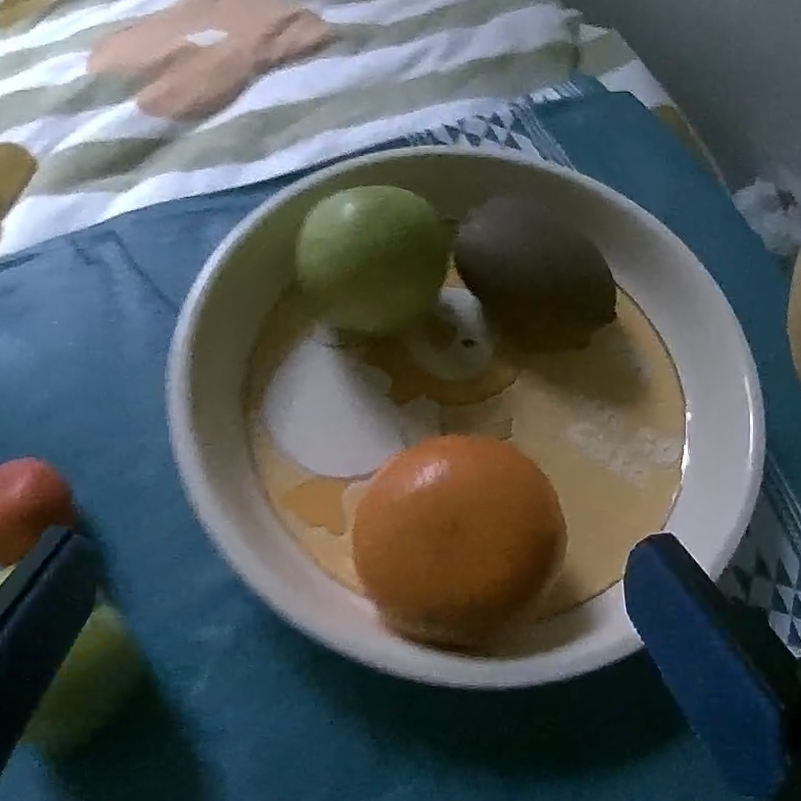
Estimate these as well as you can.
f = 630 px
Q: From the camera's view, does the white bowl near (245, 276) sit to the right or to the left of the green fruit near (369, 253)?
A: Left
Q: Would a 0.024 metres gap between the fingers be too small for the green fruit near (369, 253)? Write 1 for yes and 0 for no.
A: 1
